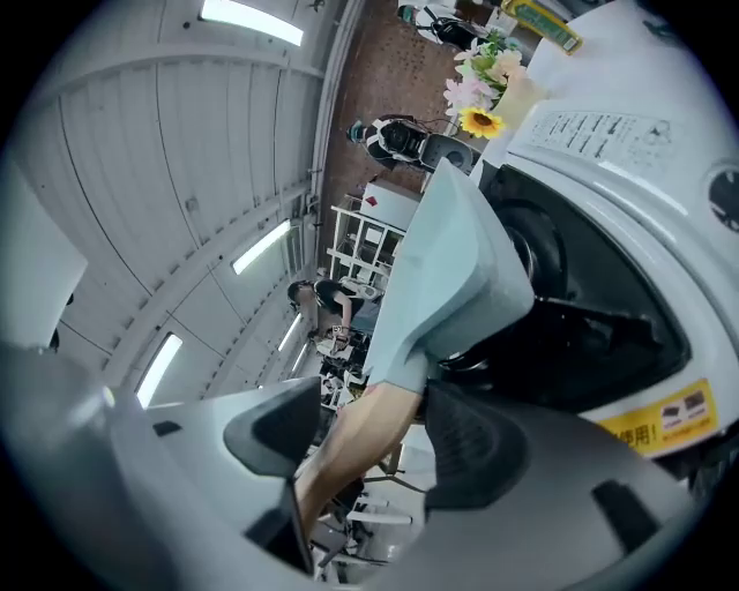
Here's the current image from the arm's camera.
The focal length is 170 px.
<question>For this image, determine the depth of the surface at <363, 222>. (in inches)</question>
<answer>About 114.8 in.</answer>
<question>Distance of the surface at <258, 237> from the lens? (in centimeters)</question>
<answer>About 258.1 cm.</answer>
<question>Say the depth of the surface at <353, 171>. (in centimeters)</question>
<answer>About 285.7 cm.</answer>
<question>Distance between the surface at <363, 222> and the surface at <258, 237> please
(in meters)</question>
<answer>About 1.842 m.</answer>
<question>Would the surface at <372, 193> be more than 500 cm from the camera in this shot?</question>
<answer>Nope.</answer>
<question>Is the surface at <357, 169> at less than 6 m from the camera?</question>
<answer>Yep.</answer>
